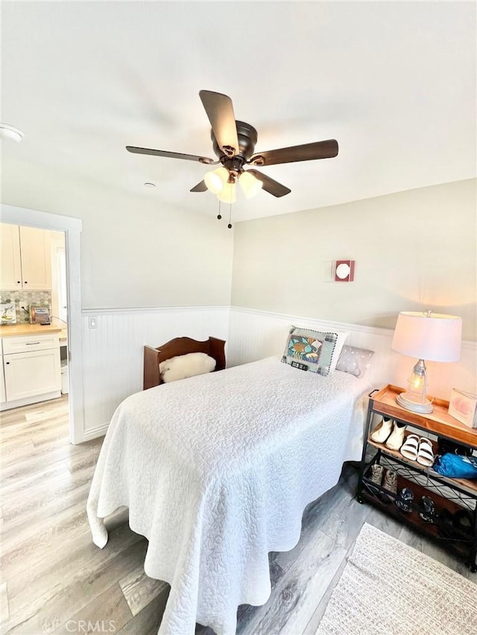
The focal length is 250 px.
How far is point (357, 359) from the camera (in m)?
2.350
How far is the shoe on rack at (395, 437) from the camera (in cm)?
181.2
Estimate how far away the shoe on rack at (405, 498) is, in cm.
178.9
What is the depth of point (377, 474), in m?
1.988
